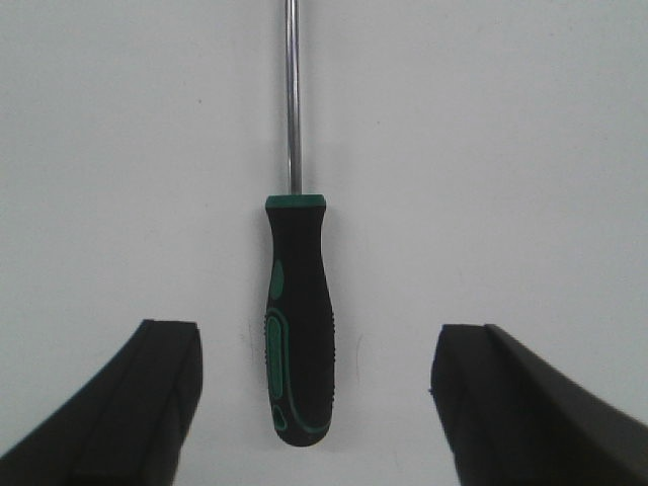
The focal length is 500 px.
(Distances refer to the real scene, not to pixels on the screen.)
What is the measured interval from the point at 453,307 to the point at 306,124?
0.111 meters

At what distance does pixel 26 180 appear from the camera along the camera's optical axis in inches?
9.09

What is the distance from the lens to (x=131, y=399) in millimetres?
83

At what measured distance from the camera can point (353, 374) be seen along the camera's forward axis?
24.1 centimetres

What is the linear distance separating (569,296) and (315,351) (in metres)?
0.126

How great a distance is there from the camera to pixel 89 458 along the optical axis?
0.233 ft

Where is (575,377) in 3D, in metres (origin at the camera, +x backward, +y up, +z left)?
(-0.244, -0.072, -0.122)

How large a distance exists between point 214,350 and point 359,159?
0.114 meters

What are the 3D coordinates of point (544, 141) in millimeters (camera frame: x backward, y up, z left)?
(-236, 40, -104)

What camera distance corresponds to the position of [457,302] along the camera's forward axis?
0.786 ft

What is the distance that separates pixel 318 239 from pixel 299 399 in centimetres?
6.8

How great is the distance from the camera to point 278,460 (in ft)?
0.798

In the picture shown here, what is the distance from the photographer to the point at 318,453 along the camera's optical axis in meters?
0.244

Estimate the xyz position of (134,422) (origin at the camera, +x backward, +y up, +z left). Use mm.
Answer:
(-78, -30, 29)

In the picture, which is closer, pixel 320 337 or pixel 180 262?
pixel 320 337

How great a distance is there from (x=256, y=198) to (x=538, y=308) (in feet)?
0.471

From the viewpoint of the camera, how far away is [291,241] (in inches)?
8.41

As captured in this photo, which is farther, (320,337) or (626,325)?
(626,325)

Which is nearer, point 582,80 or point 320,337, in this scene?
point 320,337

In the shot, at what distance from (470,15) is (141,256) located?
188mm

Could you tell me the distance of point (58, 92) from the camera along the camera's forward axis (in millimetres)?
229
